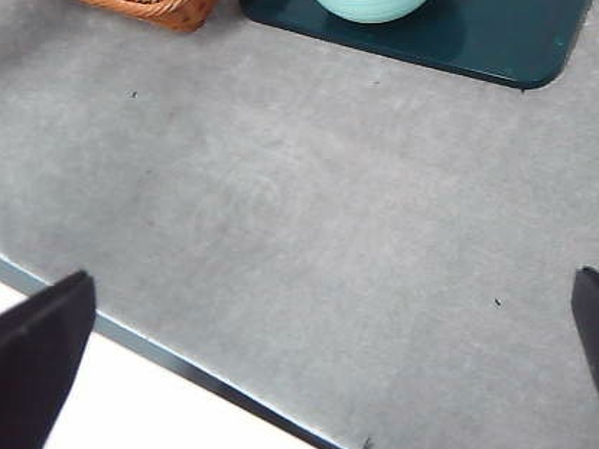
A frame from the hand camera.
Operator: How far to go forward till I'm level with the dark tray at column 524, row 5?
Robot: Something like 37.9 cm.
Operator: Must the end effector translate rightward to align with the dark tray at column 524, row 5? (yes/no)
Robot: yes
